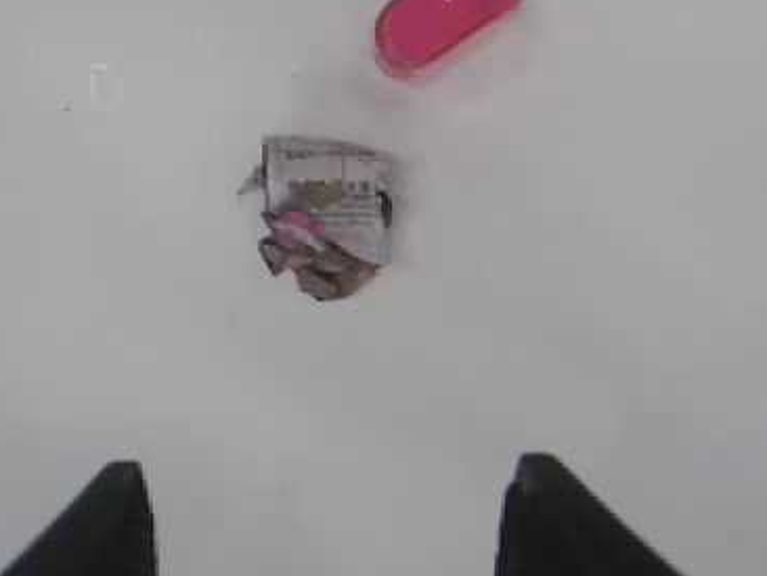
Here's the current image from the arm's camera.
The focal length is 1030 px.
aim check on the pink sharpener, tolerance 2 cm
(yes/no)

no

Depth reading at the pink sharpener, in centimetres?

Approximately 25.6 cm.

